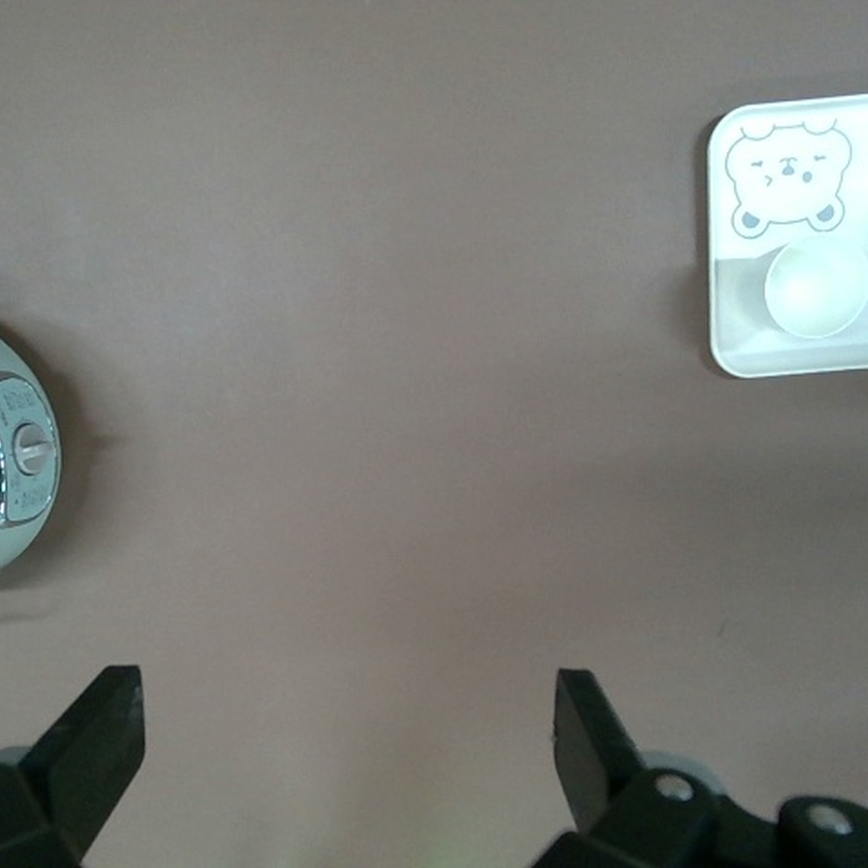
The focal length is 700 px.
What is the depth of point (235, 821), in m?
0.697
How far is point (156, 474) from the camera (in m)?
0.638
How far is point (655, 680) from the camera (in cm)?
65.9
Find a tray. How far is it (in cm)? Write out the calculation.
Pixel: (834, 194)
Edge pixels: (835, 98), (840, 370)
Span in pixels = sqrt((840 - 835)^2 + (370 - 98)^2) = 272 px
Physical span ≈ 22.2 cm
Distance from the camera = focal length * physical span / span in pixels = 700 * 22.2 / 272 = 57.1 cm
